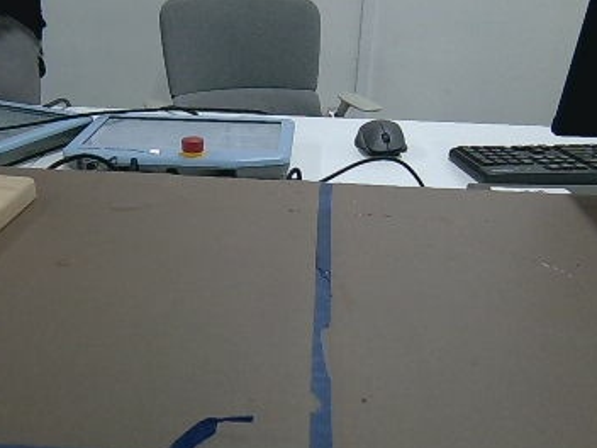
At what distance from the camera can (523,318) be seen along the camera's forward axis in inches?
18.51

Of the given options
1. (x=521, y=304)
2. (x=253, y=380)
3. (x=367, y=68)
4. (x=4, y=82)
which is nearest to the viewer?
(x=253, y=380)

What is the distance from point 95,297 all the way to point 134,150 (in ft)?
1.93

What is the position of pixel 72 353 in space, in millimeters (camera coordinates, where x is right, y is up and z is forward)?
(-119, -68, 404)

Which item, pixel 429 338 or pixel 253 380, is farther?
pixel 429 338

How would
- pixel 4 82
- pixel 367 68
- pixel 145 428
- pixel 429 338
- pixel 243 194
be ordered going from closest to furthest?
pixel 145 428 < pixel 429 338 < pixel 243 194 < pixel 4 82 < pixel 367 68

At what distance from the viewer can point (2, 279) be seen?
19.00 inches

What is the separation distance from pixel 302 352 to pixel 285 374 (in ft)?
0.08

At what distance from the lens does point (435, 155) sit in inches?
46.30

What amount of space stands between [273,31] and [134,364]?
6.002 ft

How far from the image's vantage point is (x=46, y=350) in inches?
15.98

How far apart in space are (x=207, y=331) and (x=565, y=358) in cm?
19.5

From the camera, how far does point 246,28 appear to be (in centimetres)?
210.6

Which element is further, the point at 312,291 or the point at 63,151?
the point at 63,151

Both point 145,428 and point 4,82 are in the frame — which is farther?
point 4,82

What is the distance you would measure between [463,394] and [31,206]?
379 millimetres

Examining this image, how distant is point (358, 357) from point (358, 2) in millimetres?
2219

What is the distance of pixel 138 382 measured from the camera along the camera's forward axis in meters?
0.38

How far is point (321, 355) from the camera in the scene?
41.6 cm

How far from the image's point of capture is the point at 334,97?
2597 millimetres

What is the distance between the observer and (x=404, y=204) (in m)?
0.65

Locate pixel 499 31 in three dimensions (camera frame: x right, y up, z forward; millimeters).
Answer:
(620, 592, 2532)

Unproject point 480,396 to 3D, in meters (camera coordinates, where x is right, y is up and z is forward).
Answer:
(0.090, -0.085, 0.387)
